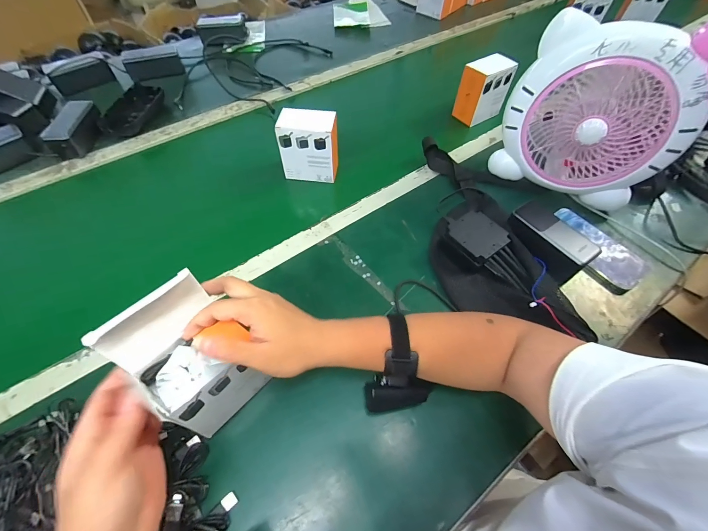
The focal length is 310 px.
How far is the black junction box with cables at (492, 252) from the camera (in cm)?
47.5
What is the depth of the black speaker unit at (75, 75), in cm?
76.6
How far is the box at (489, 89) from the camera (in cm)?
69.4
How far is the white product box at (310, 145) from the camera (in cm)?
58.7
